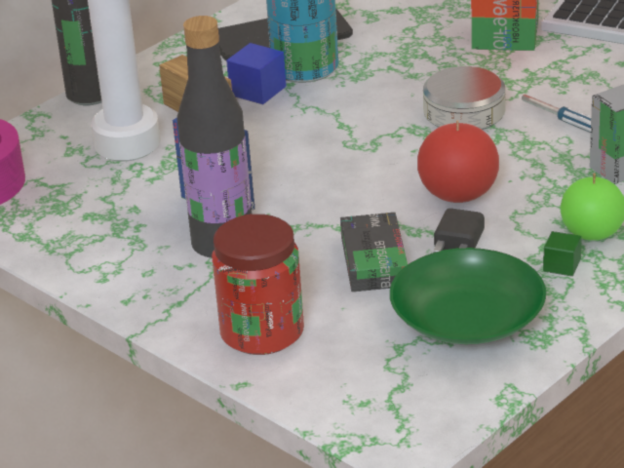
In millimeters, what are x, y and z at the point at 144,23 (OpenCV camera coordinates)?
(-196, -247, 2134)

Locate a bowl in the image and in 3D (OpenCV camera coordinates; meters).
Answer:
(467, 294), at (0.139, 0.054, 1.623)

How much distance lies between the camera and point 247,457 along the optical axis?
2596 millimetres

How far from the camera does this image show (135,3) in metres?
2.11

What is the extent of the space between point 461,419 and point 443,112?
1.507 ft

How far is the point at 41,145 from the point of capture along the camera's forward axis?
1.89 m

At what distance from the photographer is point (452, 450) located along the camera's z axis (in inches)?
57.31

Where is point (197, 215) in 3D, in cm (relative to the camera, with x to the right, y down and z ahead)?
(-10.6, -1.7, 168.1)

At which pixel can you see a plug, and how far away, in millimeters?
(458, 229), 1677 millimeters

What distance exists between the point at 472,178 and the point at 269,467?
3.394 feet

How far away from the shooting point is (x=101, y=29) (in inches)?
70.24

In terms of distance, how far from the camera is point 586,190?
5.451 ft

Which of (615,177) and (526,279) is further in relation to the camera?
(615,177)

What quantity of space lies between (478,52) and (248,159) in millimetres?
389

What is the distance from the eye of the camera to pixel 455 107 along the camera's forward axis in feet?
6.05

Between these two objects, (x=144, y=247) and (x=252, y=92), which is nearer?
(x=144, y=247)

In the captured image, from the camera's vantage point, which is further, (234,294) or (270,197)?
(270,197)

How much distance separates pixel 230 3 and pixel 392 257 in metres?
0.69

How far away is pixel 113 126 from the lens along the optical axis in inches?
72.66
